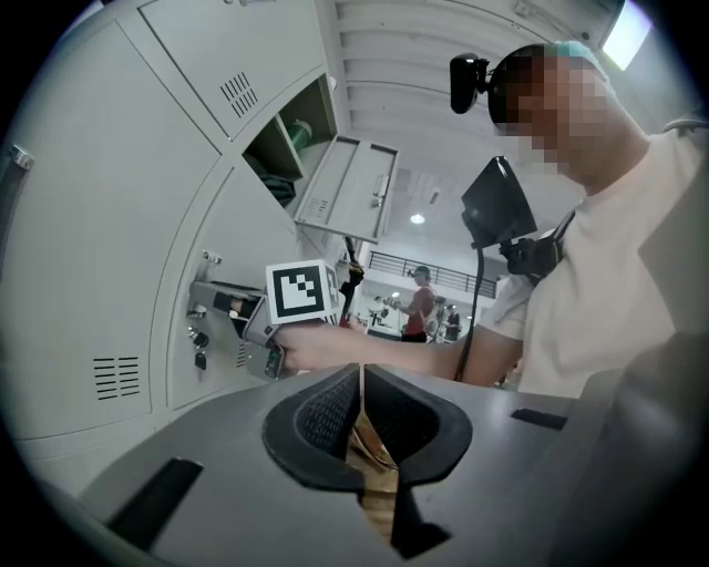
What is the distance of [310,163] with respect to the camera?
0.526 m

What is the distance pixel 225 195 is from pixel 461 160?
1.924 meters

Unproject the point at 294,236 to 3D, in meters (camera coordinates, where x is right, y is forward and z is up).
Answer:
(-0.195, 0.474, 0.141)

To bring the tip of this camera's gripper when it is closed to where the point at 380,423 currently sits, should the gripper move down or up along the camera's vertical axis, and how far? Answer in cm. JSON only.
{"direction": "down", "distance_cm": 3.2}

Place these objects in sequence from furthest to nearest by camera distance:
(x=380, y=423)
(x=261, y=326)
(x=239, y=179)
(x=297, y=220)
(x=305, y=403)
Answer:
(x=297, y=220) > (x=239, y=179) > (x=261, y=326) > (x=380, y=423) > (x=305, y=403)

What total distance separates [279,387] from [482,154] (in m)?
2.065

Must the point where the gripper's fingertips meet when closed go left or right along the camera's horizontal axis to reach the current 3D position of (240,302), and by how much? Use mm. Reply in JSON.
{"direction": "left", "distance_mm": 147}

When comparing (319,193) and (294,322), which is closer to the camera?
(294,322)

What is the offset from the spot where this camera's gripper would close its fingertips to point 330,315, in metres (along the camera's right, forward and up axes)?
(-0.038, 0.067, 0.019)

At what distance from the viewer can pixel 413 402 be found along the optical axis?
63mm

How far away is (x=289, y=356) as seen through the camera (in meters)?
0.190

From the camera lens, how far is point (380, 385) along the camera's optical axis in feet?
0.281

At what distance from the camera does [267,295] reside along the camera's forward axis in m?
0.166

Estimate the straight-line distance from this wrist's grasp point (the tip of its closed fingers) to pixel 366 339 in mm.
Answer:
101

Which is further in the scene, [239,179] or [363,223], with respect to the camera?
[363,223]

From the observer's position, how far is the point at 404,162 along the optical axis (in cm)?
147.6

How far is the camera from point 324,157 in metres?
0.506

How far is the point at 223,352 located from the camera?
0.280 meters

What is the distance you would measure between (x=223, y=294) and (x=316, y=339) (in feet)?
0.411

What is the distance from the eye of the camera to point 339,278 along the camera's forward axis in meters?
1.688

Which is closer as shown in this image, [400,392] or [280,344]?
[400,392]

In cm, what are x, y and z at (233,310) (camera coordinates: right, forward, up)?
(-15.0, 17.1, -3.3)

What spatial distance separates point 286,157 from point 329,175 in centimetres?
15.3

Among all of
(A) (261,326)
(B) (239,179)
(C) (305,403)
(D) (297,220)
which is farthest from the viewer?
(D) (297,220)

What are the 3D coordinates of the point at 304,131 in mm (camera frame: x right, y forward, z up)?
(-183, 431, 510)

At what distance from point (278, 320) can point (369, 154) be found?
0.651 meters

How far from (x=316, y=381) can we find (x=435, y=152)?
197.0 cm
